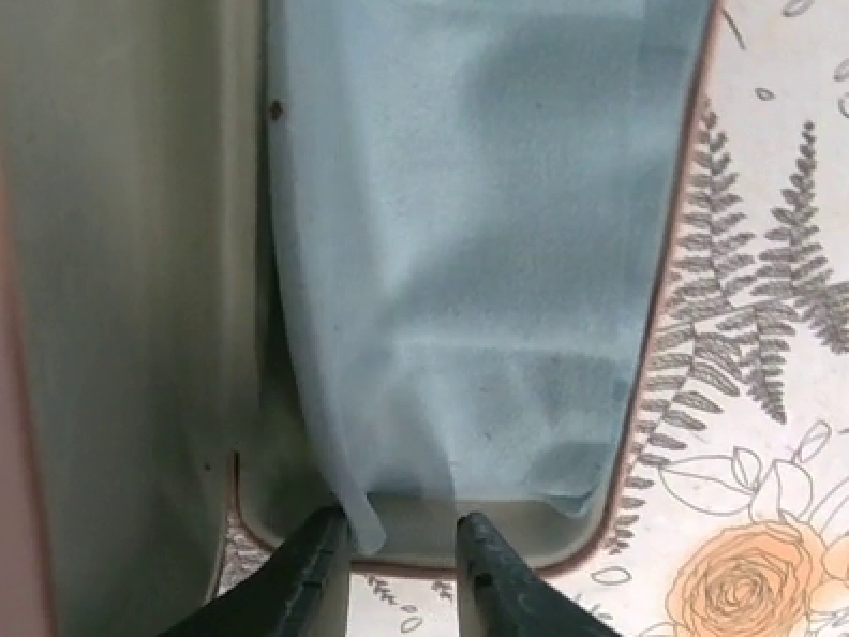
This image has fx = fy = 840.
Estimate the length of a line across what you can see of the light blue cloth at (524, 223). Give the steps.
Physical size ≈ 6.8 cm
Opposite edges: (273, 223), (665, 223)
Apparent size = 665 − 273 = 392 px
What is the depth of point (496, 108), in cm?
13.2
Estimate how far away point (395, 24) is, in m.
0.12
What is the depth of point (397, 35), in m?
0.13
